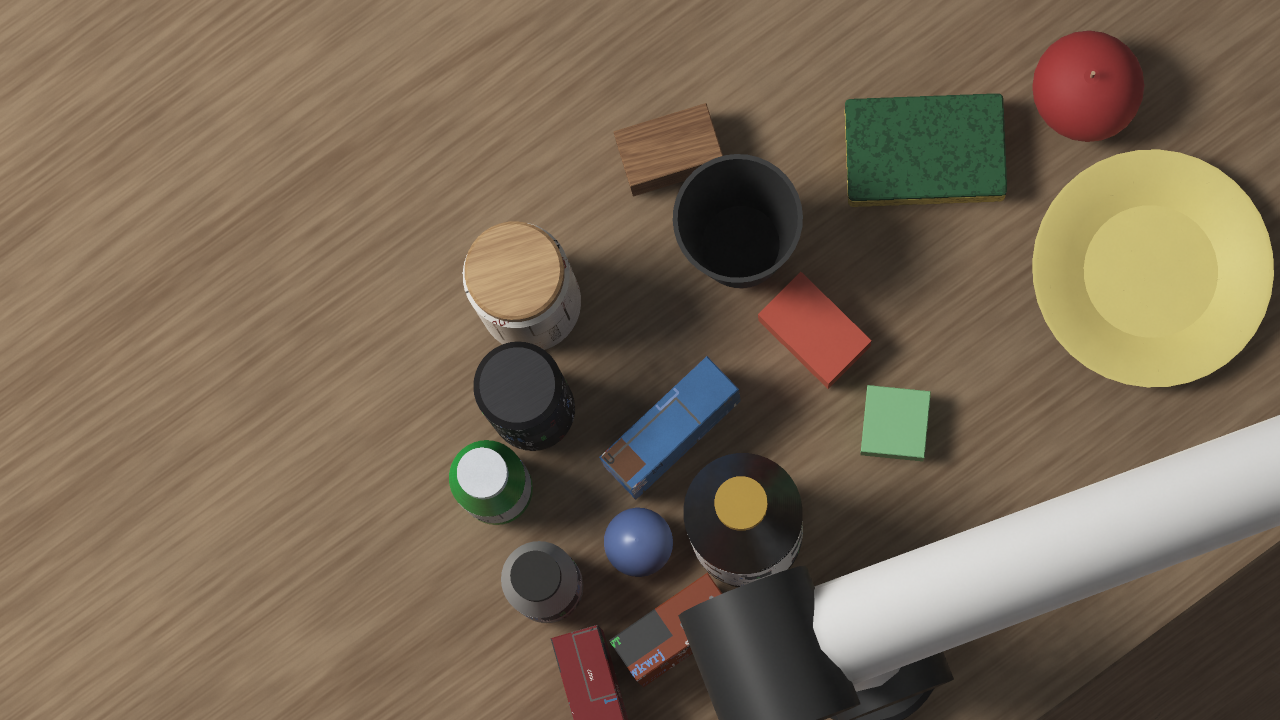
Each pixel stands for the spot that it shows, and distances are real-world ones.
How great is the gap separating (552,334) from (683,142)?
14.6cm

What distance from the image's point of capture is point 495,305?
2262mm

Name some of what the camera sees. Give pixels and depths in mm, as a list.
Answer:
- box [661,633]: 2282 mm
- bottle [542,582]: 2281 mm

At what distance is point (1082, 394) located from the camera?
2383mm

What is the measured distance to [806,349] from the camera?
2363mm

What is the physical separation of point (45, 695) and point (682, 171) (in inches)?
20.29

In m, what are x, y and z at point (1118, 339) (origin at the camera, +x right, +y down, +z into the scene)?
(0.298, -0.013, 2.379)

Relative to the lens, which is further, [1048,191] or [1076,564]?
[1048,191]

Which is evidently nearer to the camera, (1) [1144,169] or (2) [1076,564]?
(2) [1076,564]

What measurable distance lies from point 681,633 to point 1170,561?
406 mm

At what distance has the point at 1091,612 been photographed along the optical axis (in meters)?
2.366

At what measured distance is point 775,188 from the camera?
2.331 meters

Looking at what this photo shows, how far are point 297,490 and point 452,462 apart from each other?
129mm

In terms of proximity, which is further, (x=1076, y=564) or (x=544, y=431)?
(x=544, y=431)

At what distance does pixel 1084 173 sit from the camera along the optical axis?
2.381m

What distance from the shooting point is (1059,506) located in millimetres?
1957

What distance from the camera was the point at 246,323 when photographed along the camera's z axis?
2411 mm

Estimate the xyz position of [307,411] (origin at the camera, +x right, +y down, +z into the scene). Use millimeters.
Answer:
(-209, 32, 2403)
